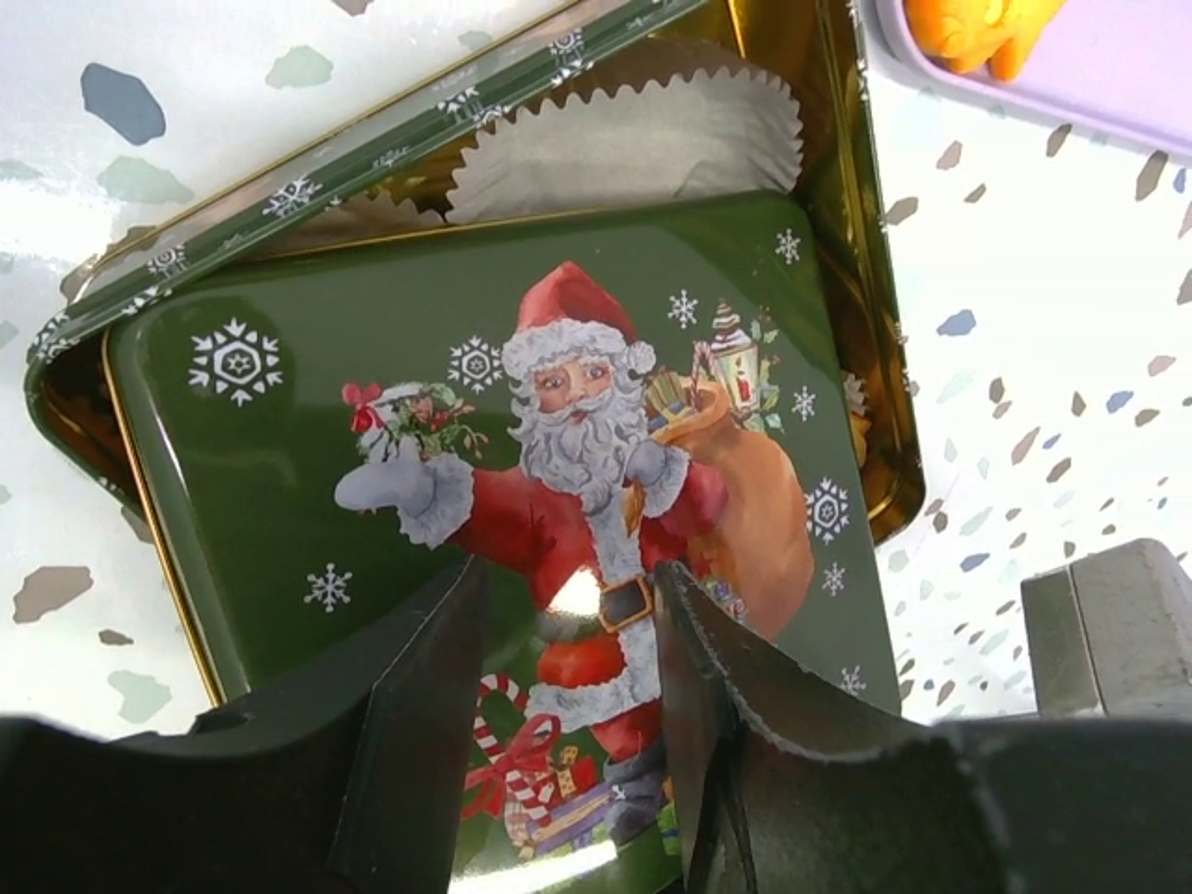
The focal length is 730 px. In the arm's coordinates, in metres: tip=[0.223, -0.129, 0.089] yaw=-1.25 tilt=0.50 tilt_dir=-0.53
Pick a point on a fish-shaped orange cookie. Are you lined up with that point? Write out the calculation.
Fish-shaped orange cookie: pixel (961, 32)
Going straight down, the gripper lands at: (548, 539)
Offset right in the image ≈ 0.135 m
Offset up in the image ≈ 0.098 m
Image right, in the arm's axes = (cos(yaw), sin(yaw)) = (cos(-1.25), sin(-1.25)) = (0.315, -0.949)
Image up, in the arm's axes = (-sin(yaw), cos(yaw)) = (0.949, 0.315)
Move = offset right * image right + offset up * image up = 0.135 * (0.315, -0.949) + 0.098 * (0.949, 0.315) = (0.136, -0.097) m
Target = tip + move = (0.223, -0.129) + (0.136, -0.097) = (0.359, -0.226) m
Distance to move = sqrt(0.136^2 + (-0.097)^2) = 0.167 m
Lined up (within 0.02 m)? 0.167 >= 0.02, so no
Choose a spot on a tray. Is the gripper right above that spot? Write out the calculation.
Tray: pixel (1107, 69)
Going straight down, the gripper lands at: (548, 539)
Offset right in the image ≈ 0.222 m
Offset up in the image ≈ 0.088 m
Image right, in the arm's axes = (cos(yaw), sin(yaw)) = (cos(-1.25), sin(-1.25)) = (0.315, -0.949)
Image up, in the arm's axes = (-sin(yaw), cos(yaw)) = (0.949, 0.315)
Move = offset right * image right + offset up * image up = 0.222 * (0.315, -0.949) + 0.088 * (0.949, 0.315) = (0.153, -0.183) m
Target = tip + move = (0.223, -0.129) + (0.153, -0.183) = (0.376, -0.312) m
Distance to move = sqrt(0.153^2 + (-0.183)^2) = 0.239 m
Lined up (within 0.02 m)? 0.239 >= 0.02, so no
